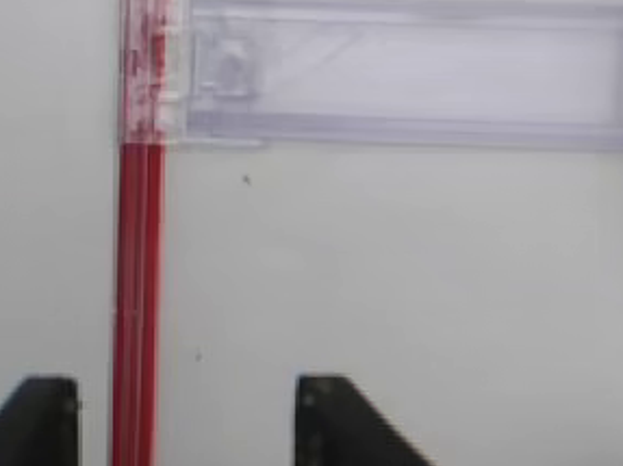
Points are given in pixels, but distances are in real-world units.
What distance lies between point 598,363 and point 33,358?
14.2 cm

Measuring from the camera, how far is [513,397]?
0.278m

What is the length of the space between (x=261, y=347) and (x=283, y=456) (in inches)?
1.16

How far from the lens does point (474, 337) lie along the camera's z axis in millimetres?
274

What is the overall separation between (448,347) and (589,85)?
0.237 feet

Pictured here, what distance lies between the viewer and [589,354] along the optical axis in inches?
10.92

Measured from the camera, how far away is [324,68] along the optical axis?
0.258m

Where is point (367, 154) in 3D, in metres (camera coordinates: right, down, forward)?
(0.014, -0.019, 0.263)

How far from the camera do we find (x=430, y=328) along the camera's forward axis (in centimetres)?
27.3

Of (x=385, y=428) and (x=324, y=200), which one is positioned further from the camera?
(x=324, y=200)

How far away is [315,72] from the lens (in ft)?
0.845

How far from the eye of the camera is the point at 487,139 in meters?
0.264

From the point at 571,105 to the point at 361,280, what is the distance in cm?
6.5

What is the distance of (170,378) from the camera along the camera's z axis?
26.9cm

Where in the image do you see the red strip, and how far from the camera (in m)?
(140,172), 0.258 m

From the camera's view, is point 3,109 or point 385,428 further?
point 3,109

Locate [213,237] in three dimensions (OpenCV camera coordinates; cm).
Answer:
(-2.4, 0.1, 26.3)

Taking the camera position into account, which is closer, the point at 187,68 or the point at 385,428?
the point at 385,428
